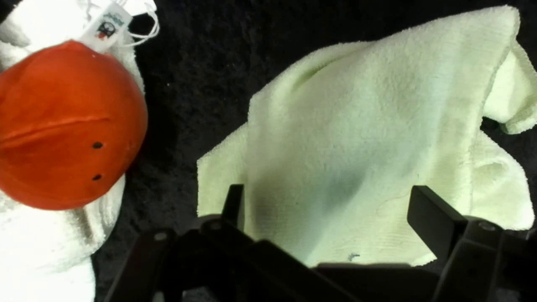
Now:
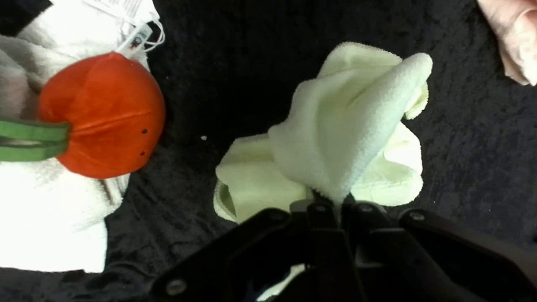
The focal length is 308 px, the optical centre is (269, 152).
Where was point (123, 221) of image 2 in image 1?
[115, 263]
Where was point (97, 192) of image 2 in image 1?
[68, 227]
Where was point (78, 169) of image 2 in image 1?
[15, 197]
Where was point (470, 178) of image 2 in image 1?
out of view
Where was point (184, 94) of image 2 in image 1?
[189, 105]
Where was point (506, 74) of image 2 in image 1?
out of view
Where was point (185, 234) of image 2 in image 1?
hidden
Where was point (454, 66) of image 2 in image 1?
out of view
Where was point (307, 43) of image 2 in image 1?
[352, 37]
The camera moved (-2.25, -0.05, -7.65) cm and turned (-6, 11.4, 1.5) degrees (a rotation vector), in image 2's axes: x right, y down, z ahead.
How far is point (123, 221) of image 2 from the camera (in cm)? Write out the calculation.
In image 1: (115, 263)
Lens distortion: small
Corrected for the turn = (115, 263) rotated by (6, -11.4, -1.5) degrees = (39, 245)
Shift in x = 39 - 123 = -84 px
Pixels from centre = 39 - 269 = -230 px
Depth = (focal length · move right - pixels from centre · move ahead) / shift = (308 · (-2.25) - (-230) · (-7.65)) / (-84) = (-693 - 1759.5) / (-84) = -2452.5 / (-84) = 29.2 cm
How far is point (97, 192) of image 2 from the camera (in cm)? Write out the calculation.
In image 1: (68, 227)
Lens distortion: small
Corrected for the turn = (68, 227) rotated by (6, -11.4, -1.5) degrees = (-25, 210)
Shift in x = -25 - 97 = -122 px
Pixels from centre = -25 - 269 = -294 px
Depth = (focal length · move right - pixels from centre · move ahead) / shift = (308 · (-2.25) - (-294) · (-7.65)) / (-122) = (-693 - 2249.1) / (-122) = -2942.1 / (-122) = 24.1 cm
